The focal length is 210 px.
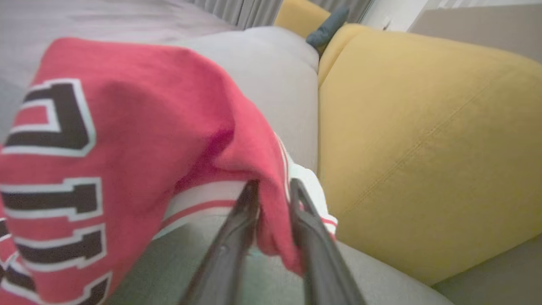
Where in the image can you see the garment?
[137,126]

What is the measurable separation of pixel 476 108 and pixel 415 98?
80mm

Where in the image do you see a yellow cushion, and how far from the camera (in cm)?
[425,147], 29.4 cm

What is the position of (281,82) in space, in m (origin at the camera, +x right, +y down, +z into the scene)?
(0.036, -0.247, 0.768)

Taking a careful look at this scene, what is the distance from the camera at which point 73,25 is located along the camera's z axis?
123.7cm

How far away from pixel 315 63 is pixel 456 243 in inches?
57.02

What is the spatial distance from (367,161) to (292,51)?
120.4 cm

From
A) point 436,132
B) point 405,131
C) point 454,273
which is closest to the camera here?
point 436,132

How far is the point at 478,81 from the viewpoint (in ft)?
0.87

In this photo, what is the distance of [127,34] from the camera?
1.44 metres

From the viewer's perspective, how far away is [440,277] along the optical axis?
0.40m

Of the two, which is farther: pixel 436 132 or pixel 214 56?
pixel 214 56

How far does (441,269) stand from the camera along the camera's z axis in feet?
1.26

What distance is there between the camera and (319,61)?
1.80 m

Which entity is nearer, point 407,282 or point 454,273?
point 407,282

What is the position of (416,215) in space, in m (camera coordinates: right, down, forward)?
(0.233, 0.101, 0.329)

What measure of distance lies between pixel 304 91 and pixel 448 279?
700 mm

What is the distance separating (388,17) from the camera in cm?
180.4

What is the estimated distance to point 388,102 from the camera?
1.290 ft
